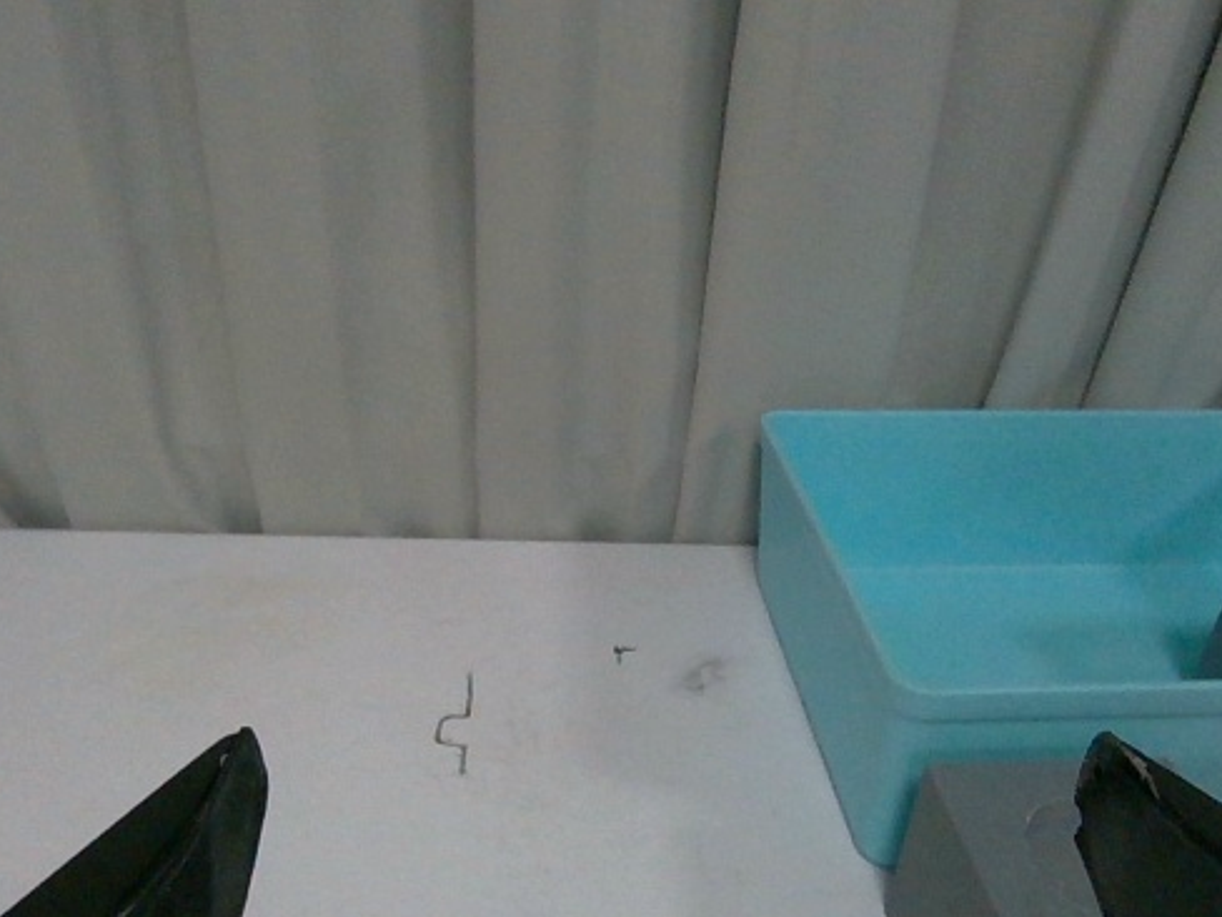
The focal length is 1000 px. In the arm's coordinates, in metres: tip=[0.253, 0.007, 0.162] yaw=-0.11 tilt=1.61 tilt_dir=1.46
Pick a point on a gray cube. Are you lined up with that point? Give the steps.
Gray cube: pixel (992, 905)
Going straight down, the gripper lands: below the image
Offset right in the image ≈ 0.128 m
Offset up in the image ≈ 0.132 m
Image right, in the arm's axes = (cos(yaw), sin(yaw)) = (cos(-0.11), sin(-0.11)) = (0.994, -0.110)
Image up, in the arm's axes = (-sin(yaw), cos(yaw)) = (0.110, 0.994)
Move = offset right × image right + offset up × image up = 0.128 × (0.994, -0.110) + 0.132 × (0.110, 0.994) = (0.142, 0.117) m
Target = tip + move = (0.253, 0.007) + (0.142, 0.117) = (0.395, 0.124) m
Distance to move = √(0.142² + 0.117²) = 0.184 m
Lined up (within 0.02 m)? 0.184 ≥ 0.02, so no
